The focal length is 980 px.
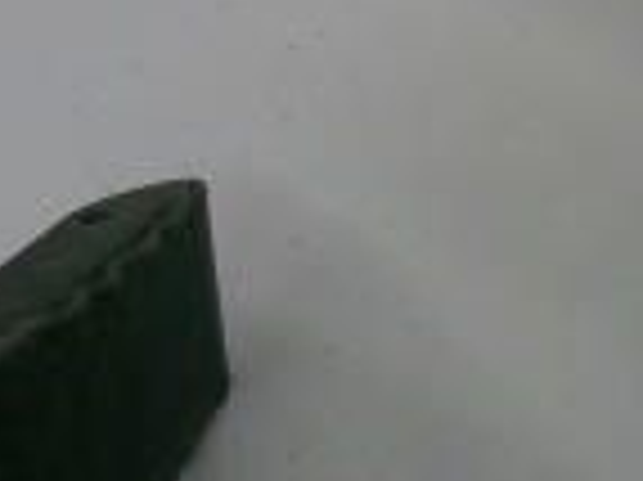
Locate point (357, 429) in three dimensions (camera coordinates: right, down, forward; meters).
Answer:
(0.005, 0.022, 0.120)

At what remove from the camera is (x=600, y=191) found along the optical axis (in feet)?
0.39

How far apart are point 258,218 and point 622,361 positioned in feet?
0.16

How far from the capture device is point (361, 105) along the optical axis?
132 mm

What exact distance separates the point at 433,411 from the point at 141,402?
0.138ft

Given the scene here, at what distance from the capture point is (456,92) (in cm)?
12.9

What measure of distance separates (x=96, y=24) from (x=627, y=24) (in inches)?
2.92

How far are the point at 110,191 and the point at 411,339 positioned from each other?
45 mm

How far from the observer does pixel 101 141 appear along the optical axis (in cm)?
14.0

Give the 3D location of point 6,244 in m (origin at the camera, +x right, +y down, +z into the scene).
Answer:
(-0.038, 0.000, 0.135)

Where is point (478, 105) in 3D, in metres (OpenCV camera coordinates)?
(0.021, -0.018, 0.127)

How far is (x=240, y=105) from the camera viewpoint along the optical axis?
136 mm

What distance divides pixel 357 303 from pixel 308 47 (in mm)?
37

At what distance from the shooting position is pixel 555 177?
0.400 feet

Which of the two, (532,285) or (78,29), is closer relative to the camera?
(532,285)

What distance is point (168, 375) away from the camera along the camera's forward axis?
0.296 ft

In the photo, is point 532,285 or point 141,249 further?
point 532,285

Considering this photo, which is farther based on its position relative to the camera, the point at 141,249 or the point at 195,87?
the point at 195,87

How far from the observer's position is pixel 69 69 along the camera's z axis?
0.475 feet

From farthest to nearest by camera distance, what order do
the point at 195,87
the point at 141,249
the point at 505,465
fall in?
the point at 195,87, the point at 505,465, the point at 141,249

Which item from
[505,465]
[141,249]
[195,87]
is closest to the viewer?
[141,249]

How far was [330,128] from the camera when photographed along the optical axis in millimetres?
132
